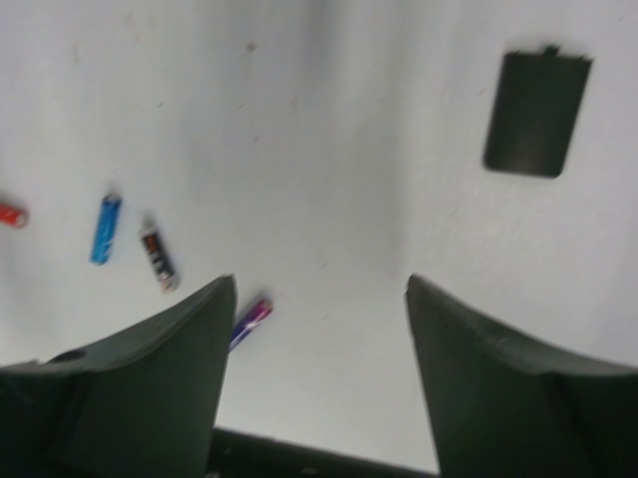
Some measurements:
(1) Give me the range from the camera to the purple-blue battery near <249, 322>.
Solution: 24.1 centimetres.
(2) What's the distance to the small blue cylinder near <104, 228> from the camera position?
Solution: 23.9 centimetres.
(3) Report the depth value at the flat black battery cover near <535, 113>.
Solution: 18.8 centimetres.
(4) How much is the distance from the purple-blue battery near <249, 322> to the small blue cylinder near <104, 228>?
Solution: 10.7 centimetres.
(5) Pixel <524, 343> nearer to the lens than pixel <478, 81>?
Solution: Yes.
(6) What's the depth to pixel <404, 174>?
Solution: 21.1 centimetres.
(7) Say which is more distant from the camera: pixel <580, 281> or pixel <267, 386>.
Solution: Pixel <267, 386>.
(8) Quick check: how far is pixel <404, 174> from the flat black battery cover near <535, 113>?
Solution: 6.9 centimetres.
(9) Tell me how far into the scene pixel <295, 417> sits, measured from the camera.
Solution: 26.2 centimetres.
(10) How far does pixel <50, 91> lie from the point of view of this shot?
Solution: 22.8 centimetres.
